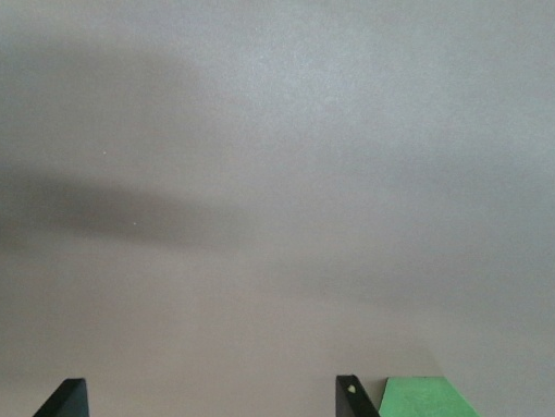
Work out how far left or right the green cube is from the claw. Tell me briefly.
Something like 17.5 cm right.
I want to know how far the green cube is from the camera. Tell me briefly.
Around 36.7 cm.
Looking at the wrist feed, should the fingers be moved up or down to point at the green cube? Answer in a sentence.
Camera frame says down.
